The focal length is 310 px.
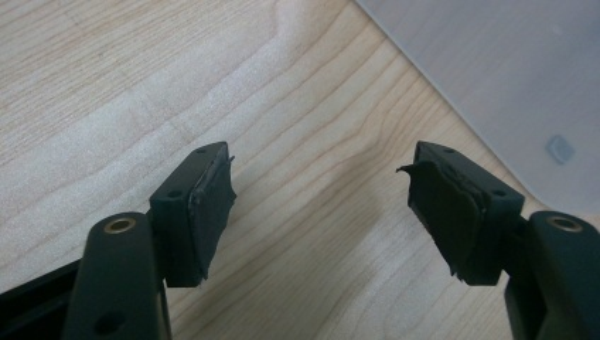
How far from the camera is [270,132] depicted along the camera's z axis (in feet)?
0.389

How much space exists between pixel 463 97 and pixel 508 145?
0.095 feet

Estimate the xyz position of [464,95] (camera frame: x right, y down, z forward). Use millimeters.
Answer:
(73, -32, 133)

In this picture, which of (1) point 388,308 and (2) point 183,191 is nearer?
(2) point 183,191

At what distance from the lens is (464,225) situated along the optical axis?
0.075m

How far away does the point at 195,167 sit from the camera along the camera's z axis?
0.268 feet

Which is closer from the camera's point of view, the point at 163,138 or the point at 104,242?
the point at 104,242

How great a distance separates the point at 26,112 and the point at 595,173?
234 millimetres

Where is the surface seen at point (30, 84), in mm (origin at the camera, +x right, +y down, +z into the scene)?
(-97, -31, 110)

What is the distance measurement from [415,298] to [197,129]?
103mm

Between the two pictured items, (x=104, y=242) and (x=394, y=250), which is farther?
(x=394, y=250)

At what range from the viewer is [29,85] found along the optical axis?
109mm

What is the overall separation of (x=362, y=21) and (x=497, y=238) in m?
0.106

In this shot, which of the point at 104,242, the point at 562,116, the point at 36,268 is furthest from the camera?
the point at 562,116

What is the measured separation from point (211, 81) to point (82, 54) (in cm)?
4.9

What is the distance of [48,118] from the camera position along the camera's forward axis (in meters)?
0.108

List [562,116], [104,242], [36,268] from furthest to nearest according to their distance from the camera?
1. [562,116]
2. [36,268]
3. [104,242]

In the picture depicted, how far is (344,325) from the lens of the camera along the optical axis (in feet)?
0.353

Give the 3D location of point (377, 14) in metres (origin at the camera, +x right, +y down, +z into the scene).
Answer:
(0.034, -0.067, 0.132)

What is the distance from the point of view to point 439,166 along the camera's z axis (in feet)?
0.284

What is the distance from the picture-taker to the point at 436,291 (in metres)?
0.115

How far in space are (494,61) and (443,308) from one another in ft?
0.370

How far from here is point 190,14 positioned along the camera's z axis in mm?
125
